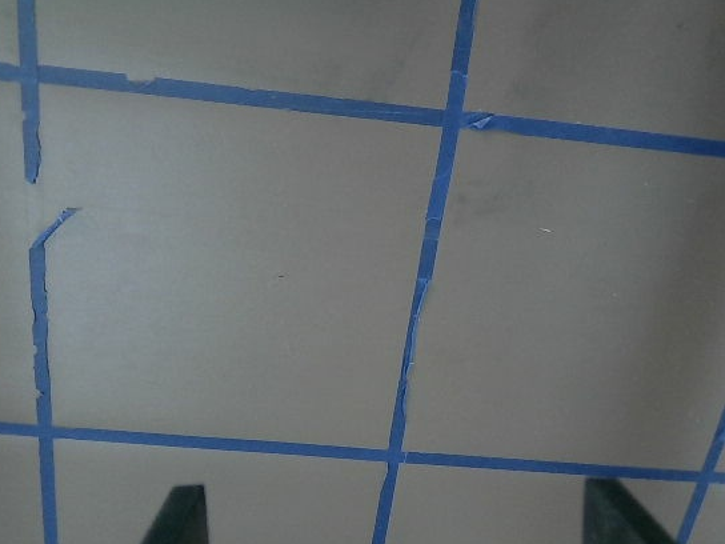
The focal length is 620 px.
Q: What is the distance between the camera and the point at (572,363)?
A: 42.9 cm.
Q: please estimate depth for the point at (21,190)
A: 36.3 cm.
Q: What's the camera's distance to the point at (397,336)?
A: 41.4 cm.
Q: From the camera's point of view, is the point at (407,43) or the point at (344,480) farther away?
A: The point at (344,480).
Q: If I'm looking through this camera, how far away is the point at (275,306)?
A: 40.0 cm.
